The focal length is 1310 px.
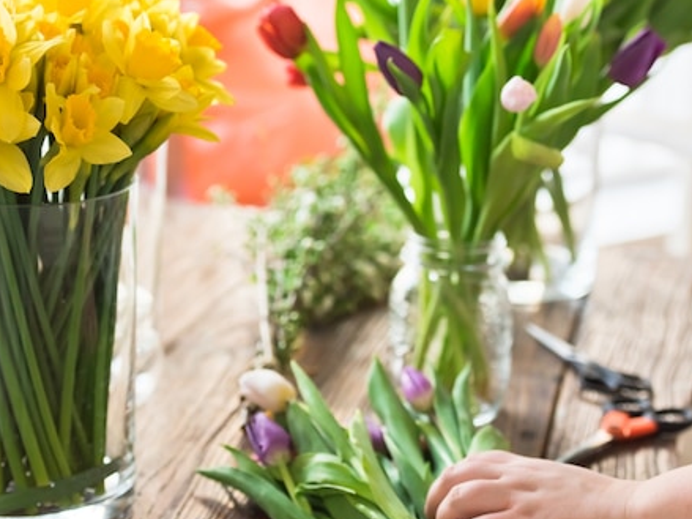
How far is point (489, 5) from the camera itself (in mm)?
1068

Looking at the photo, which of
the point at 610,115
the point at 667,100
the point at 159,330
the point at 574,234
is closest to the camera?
the point at 159,330

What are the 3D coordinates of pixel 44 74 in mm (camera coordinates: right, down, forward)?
(-181, -111, 782)

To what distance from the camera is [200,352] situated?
1.24 metres

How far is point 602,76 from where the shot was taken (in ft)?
3.75

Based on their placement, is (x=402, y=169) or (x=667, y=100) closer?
(x=402, y=169)

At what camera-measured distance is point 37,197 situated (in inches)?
32.4

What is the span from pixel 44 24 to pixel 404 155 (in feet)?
1.48

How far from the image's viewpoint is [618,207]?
12.9 ft

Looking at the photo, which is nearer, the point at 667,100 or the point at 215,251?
the point at 215,251

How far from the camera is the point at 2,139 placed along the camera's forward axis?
76 centimetres

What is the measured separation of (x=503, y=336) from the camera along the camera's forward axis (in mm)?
1161

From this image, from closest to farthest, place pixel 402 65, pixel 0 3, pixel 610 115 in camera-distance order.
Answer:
pixel 0 3 < pixel 402 65 < pixel 610 115

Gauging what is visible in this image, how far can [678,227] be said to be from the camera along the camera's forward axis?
9.76ft

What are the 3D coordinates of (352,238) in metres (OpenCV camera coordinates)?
(0.01, -0.02, 1.39)

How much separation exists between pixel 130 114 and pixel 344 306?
58 centimetres

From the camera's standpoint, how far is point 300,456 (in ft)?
3.11

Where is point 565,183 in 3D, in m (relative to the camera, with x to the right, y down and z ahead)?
(0.25, -0.08, 1.47)

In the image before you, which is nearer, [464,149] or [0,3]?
[0,3]

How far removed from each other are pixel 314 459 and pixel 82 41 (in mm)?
334

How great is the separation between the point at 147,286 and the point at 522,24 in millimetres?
395

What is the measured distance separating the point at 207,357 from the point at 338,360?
0.41 ft

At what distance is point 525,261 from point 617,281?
157 millimetres
